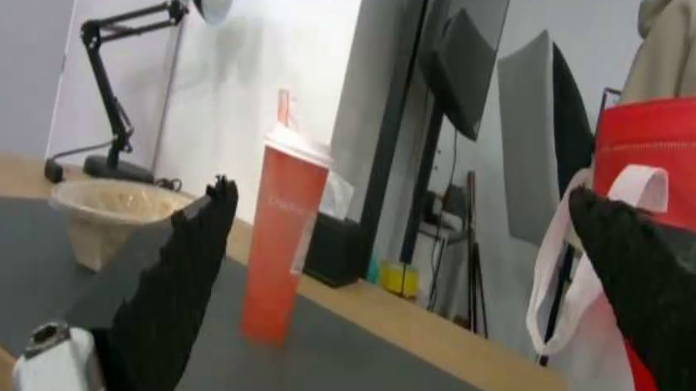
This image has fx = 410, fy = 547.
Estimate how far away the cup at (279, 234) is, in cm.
45.9
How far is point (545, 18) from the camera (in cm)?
266.9
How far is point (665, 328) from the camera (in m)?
0.09
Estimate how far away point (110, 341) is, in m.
0.07
